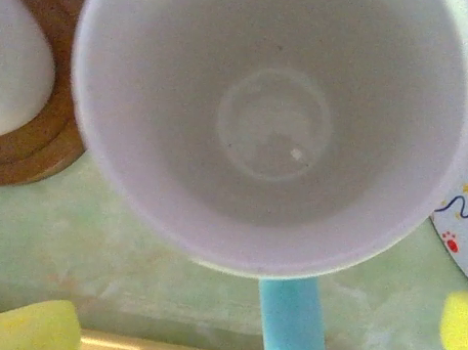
Should the camera swing right or left to carry the brown coaster at 37,150 away from the centre of the view?
Answer: Right
Does the brown coaster at 37,150 come after or before the image centre in a right-to-left scan?
Answer: After
